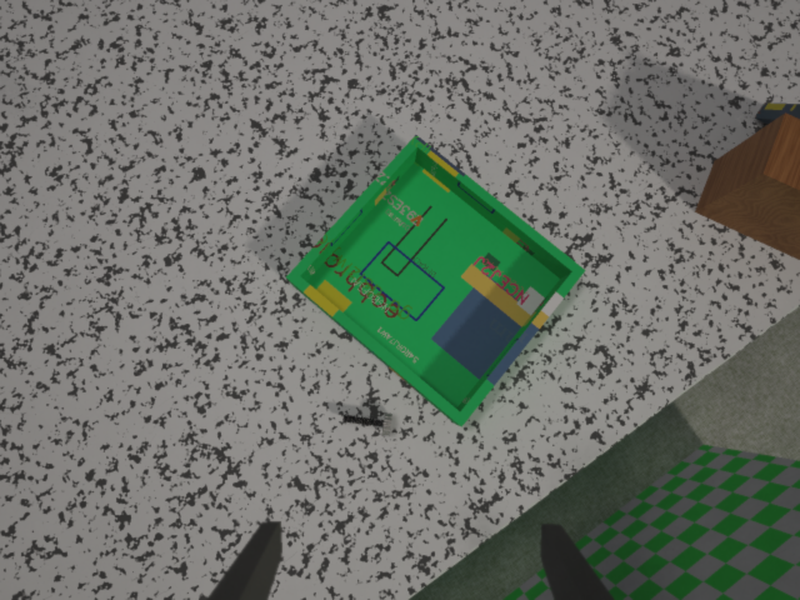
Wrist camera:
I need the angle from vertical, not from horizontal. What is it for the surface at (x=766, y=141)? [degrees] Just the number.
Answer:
0
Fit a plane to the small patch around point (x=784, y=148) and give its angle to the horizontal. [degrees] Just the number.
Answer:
0
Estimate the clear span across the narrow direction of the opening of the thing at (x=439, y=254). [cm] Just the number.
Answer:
11.7
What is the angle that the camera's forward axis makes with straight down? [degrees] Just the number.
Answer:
10
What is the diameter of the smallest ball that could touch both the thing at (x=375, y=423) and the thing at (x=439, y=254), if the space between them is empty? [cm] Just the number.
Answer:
2.2
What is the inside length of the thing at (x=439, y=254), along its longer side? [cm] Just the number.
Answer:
13.2
